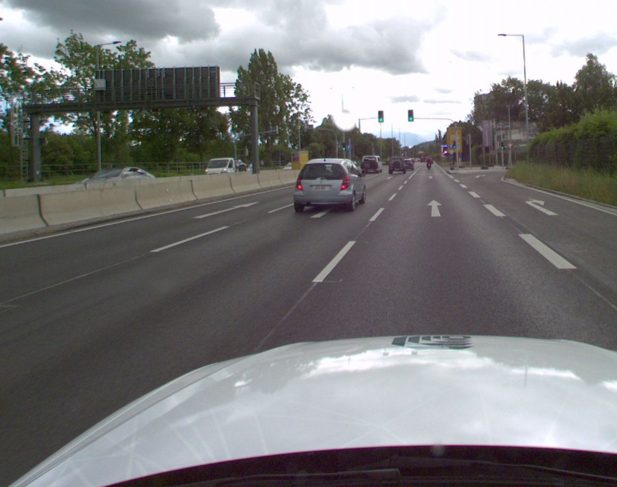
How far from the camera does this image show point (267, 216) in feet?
46.0

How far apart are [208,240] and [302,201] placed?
4.03m

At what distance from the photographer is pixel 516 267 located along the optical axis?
6.31 meters

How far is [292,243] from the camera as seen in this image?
9.33m

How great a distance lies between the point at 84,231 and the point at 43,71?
4150cm

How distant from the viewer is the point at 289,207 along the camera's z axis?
1658 cm

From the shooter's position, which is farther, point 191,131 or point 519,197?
point 191,131

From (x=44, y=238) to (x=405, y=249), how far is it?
296 inches

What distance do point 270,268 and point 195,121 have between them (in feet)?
225

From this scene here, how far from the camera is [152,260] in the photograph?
8412 millimetres

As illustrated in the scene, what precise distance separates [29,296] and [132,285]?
39.3 inches

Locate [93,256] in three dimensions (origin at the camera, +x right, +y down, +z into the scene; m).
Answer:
(-3.28, 0.12, 9.00)

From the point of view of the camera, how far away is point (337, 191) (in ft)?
44.5

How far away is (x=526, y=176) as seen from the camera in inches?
1044

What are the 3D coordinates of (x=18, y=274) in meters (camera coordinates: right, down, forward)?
(-3.76, 0.32, 7.89)

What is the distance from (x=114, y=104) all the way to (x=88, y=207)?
24.3m

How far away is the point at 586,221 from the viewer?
10200 mm

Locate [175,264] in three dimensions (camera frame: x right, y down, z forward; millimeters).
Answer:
(-1815, 250, 7941)

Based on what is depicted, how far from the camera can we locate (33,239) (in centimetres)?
1135

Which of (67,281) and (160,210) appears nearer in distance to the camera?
(67,281)

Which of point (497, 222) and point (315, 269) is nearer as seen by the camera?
point (315, 269)

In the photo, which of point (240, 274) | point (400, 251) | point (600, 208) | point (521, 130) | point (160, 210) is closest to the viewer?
point (240, 274)

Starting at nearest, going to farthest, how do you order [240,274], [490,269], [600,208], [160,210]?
[490,269] < [240,274] < [600,208] < [160,210]
